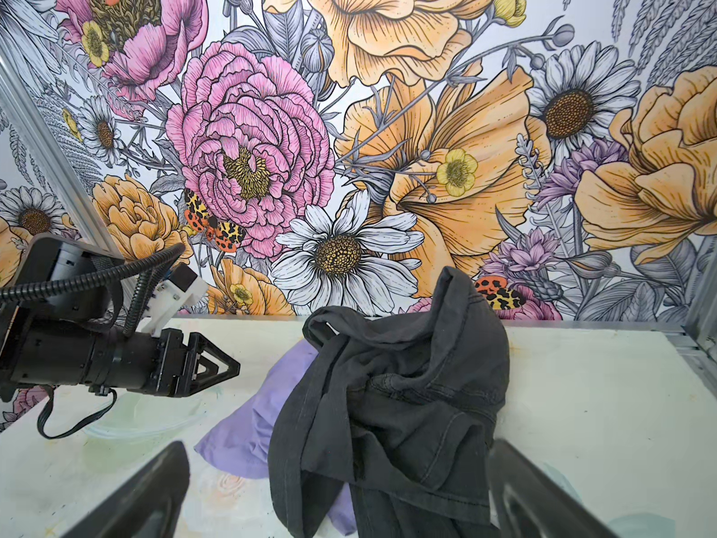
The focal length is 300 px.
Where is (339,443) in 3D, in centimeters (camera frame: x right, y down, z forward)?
(-2.1, 16.7, 29.9)

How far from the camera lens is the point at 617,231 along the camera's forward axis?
47.1 centimetres

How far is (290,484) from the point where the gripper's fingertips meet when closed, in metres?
0.258

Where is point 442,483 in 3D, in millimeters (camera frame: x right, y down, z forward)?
(79, 192, 285)

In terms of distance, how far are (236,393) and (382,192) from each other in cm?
41.4

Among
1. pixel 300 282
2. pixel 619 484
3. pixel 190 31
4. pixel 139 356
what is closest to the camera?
pixel 139 356

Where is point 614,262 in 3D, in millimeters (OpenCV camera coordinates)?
(388, -8, 492)

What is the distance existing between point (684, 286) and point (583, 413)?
0.875 ft

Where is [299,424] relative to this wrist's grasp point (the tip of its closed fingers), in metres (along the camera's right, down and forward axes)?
(-0.058, 0.104, 0.225)

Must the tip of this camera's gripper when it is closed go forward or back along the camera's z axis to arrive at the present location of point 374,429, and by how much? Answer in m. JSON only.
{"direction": "forward", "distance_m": 0.241}

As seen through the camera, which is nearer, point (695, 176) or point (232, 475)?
point (232, 475)

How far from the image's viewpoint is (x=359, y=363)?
1.268 ft

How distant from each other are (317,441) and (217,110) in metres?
0.534

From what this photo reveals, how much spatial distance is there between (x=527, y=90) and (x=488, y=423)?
0.395 metres

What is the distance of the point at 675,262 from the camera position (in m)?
0.472

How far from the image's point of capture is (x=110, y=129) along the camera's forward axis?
607 mm

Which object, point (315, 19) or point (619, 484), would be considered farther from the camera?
point (315, 19)

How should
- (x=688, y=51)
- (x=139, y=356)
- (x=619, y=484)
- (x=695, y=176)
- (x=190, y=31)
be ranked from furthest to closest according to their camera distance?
(x=190, y=31) > (x=695, y=176) > (x=688, y=51) > (x=619, y=484) > (x=139, y=356)

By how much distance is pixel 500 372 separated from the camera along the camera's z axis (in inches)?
15.27

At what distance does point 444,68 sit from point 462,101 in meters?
0.047

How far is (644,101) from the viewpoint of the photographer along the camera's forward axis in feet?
1.317

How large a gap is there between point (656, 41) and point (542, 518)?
0.512 metres

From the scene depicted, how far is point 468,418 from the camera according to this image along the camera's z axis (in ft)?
0.999

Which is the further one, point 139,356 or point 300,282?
point 300,282

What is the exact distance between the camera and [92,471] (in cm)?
41.6

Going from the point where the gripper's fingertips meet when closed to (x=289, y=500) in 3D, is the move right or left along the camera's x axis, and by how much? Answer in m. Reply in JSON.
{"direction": "left", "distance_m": 0.061}

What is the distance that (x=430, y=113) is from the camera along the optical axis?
0.459 m
